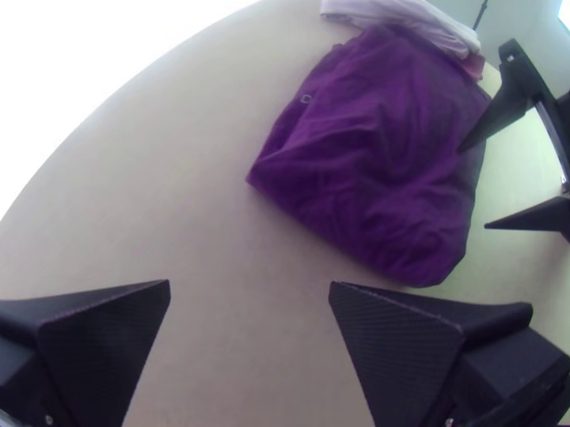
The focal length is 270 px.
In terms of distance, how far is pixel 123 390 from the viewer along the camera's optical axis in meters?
0.060

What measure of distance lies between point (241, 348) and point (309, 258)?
0.279 feet

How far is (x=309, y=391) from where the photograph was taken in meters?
0.166

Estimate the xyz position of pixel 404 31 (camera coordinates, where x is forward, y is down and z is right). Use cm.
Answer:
(27.3, -23.4, 16.4)

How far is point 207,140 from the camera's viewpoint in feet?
0.822

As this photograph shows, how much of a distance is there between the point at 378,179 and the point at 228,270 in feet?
0.429

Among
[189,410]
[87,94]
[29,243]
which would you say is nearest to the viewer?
[189,410]

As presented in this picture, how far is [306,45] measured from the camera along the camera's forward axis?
0.335 metres

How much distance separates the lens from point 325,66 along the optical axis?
11.22 inches

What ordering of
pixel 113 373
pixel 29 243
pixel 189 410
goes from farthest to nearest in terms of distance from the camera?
pixel 29 243 > pixel 189 410 > pixel 113 373

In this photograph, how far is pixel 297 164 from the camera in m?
0.186

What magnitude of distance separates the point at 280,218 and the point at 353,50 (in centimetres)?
21.2

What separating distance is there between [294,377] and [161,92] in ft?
1.061

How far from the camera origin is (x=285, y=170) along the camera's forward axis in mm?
187

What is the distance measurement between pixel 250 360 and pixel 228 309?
41 millimetres

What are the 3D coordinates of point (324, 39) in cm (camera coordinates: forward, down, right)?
(34.7, -26.0, 6.7)

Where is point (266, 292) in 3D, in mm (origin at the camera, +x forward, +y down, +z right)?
(195, 58, -13)

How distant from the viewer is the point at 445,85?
0.767 ft

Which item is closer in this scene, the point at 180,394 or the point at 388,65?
the point at 180,394

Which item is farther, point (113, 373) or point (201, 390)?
point (201, 390)

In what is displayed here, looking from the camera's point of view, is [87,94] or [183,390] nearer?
[183,390]

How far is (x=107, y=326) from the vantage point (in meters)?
0.057

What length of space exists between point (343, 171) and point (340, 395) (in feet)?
0.530
